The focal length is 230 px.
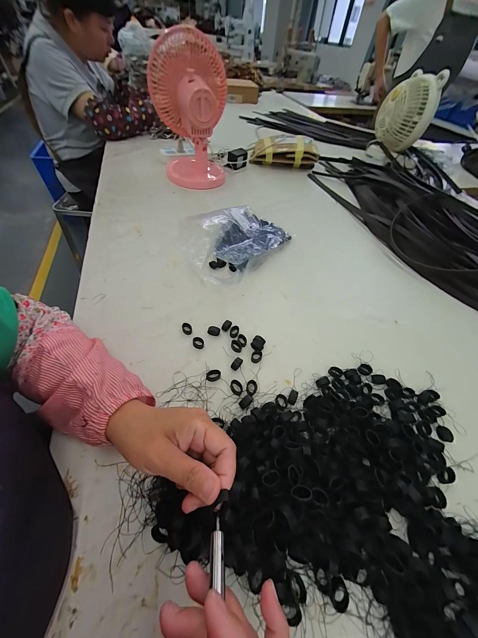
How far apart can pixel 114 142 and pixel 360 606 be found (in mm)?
1317

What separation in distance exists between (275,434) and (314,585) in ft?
0.436

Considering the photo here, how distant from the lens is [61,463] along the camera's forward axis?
25.9 cm

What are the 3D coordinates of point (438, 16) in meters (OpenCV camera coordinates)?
(1.057, -1.602, 1.226)

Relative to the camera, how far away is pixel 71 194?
111.1 cm

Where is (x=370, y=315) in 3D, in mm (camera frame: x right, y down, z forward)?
(262, -6, 459)

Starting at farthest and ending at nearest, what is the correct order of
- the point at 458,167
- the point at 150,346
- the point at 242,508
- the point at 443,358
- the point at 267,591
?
the point at 458,167
the point at 443,358
the point at 150,346
the point at 242,508
the point at 267,591

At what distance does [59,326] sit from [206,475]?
0.249m

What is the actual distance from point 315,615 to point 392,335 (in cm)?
38.7

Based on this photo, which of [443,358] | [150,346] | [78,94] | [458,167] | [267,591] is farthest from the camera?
[458,167]

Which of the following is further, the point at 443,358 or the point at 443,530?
the point at 443,358

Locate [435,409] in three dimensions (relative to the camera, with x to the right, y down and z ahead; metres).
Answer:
(0.289, 0.133, 0.340)

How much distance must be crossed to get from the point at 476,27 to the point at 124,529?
7.823ft

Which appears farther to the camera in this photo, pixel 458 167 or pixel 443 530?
pixel 458 167

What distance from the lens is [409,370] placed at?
1.236 feet

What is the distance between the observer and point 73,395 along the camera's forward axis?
0.231 metres

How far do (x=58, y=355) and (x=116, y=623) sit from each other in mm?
250

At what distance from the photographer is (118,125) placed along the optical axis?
915 millimetres

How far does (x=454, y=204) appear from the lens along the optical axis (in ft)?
2.224

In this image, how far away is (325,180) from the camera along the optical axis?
2.892 ft

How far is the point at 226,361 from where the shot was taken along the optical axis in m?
0.360

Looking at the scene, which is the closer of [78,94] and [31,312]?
[31,312]

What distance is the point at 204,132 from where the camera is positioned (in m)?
0.653
